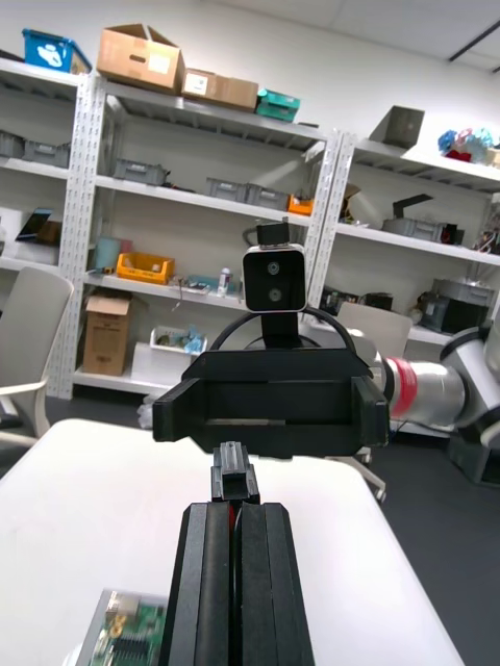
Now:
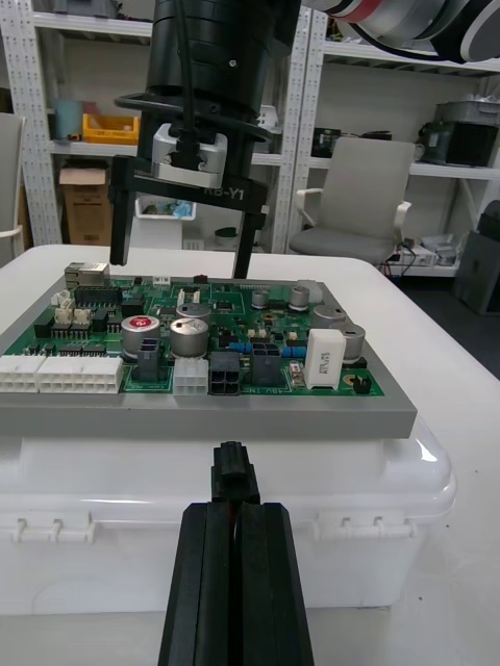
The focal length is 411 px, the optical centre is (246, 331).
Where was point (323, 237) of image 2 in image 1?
hidden
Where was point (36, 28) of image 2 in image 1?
[96, 186]
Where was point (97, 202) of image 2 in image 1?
[116, 328]
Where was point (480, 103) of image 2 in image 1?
[471, 287]
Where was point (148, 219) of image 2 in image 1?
[160, 349]
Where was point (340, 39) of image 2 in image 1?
[350, 221]
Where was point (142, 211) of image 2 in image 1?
[155, 341]
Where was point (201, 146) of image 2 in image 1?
hidden
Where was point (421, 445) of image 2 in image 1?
out of view
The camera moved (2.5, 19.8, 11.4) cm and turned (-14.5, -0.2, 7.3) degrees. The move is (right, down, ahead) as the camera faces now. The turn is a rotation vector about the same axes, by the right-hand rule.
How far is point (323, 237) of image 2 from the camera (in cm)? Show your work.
Match in image 1: hidden, so can't triangulate
Depth by eye: about 202.0 cm
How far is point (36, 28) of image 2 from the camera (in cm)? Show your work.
Match in image 1: (96, 186)
Lens distortion: too large to triangulate
Depth by eye: about 201.8 cm
